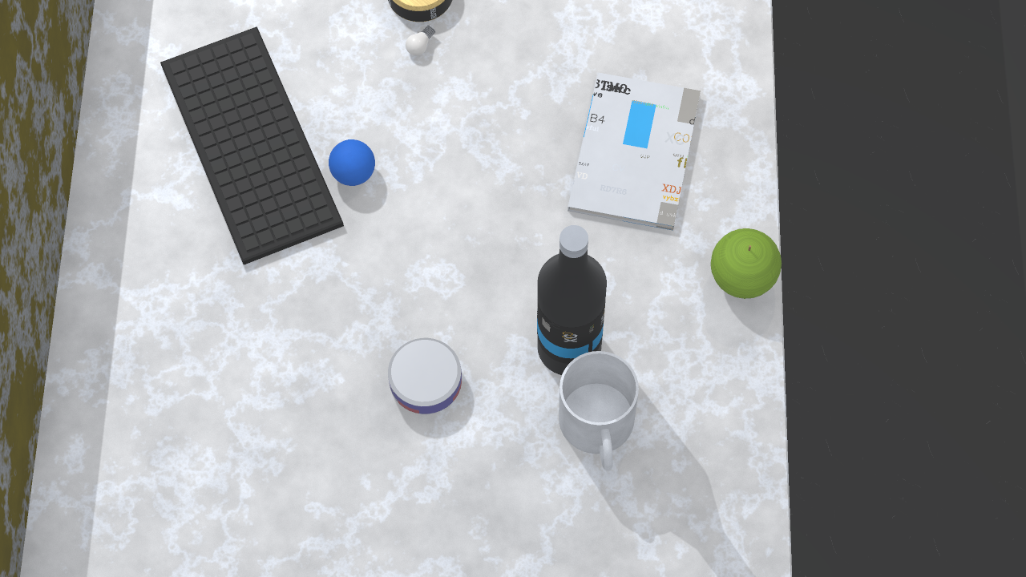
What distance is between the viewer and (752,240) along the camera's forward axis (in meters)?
2.24

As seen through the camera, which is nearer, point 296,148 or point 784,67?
point 296,148

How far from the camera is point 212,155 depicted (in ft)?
7.73

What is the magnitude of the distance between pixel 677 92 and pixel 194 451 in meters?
0.74

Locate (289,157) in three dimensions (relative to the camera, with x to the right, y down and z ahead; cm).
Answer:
(-27.4, -16.1, 235.9)

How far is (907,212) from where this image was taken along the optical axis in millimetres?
3024

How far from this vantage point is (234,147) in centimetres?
236.2

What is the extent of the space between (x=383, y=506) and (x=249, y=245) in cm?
36.3

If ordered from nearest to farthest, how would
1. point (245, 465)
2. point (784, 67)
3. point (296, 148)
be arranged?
point (245, 465), point (296, 148), point (784, 67)

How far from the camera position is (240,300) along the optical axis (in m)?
2.30

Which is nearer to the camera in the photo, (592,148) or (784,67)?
(592,148)

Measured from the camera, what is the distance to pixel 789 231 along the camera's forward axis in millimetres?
3013

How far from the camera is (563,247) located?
78.40 inches

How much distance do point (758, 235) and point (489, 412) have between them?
0.38 m

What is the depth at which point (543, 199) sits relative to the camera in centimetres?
234.7

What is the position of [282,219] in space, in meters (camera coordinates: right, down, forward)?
(-0.279, -0.083, 2.325)

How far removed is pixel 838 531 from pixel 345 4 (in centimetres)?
106.2
